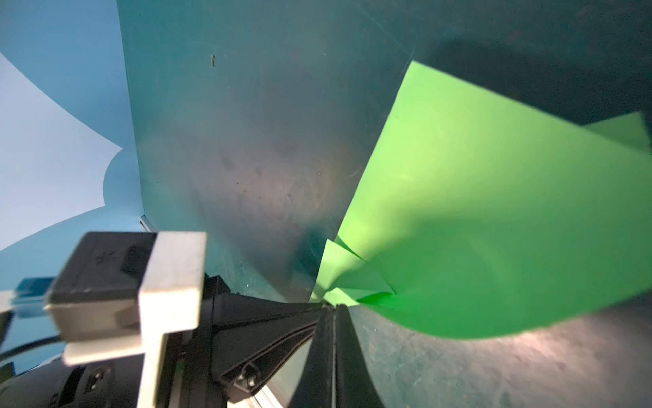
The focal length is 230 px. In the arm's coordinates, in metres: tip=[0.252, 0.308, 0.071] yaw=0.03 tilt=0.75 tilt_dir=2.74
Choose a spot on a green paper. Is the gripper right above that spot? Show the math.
Green paper: at (474, 167)
Where the gripper would land: (386, 266)
Offset right in the image ≈ 0.041 m
Offset up in the image ≈ 0.057 m
Image right, in the arm's axes = (cos(yaw), sin(yaw)) = (cos(0.03), sin(0.03)) = (1.000, 0.030)
Image up, in the arm's axes = (-sin(yaw), cos(yaw)) = (-0.030, 1.000)
Move = offset right * image right + offset up * image up = 0.041 * (1.000, 0.030) + 0.057 * (-0.030, 1.000) = (0.039, 0.058) m
Target = tip + move = (0.252, 0.308) + (0.039, 0.058) = (0.291, 0.366) m
Length of the move = sqrt(0.039^2 + 0.058^2) = 0.070 m
Lined up (within 0.02 m)? 0.070 >= 0.02, so no
